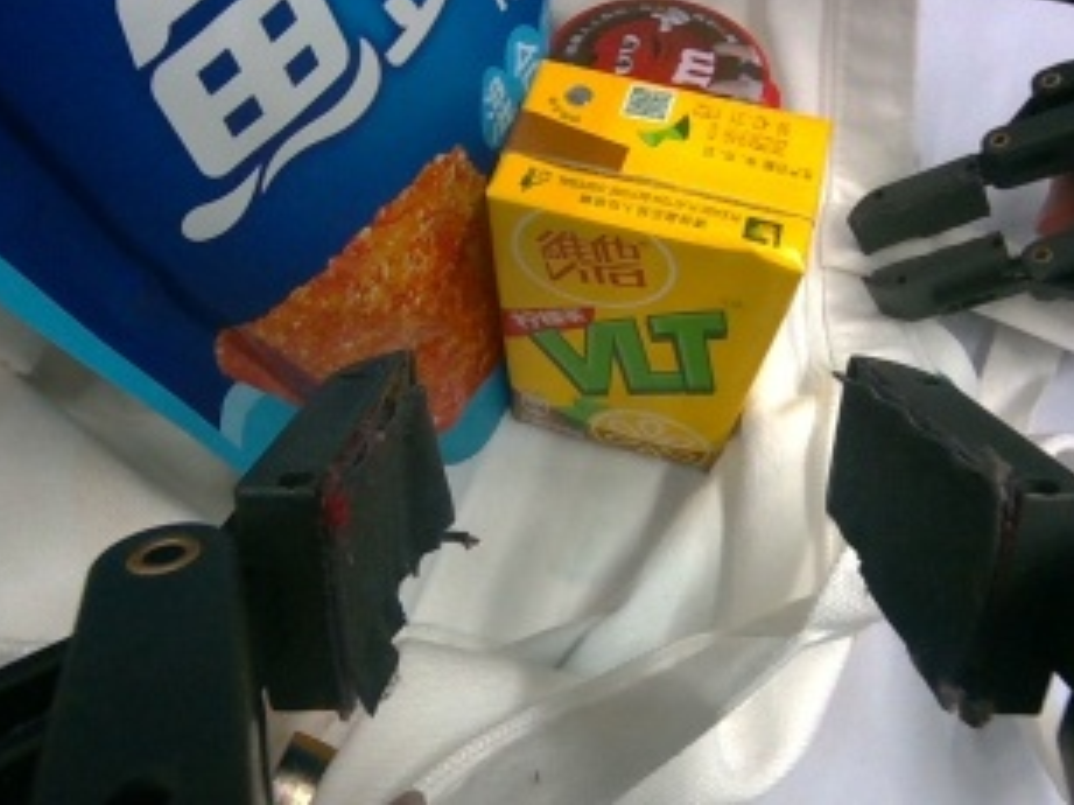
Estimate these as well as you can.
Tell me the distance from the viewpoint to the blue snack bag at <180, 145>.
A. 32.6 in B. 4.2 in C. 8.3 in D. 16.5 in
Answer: B. 4.2 in
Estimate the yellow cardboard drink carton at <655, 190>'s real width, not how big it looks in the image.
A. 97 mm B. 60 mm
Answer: B. 60 mm
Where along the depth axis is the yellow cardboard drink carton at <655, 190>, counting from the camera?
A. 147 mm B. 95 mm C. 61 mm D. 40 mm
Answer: A. 147 mm
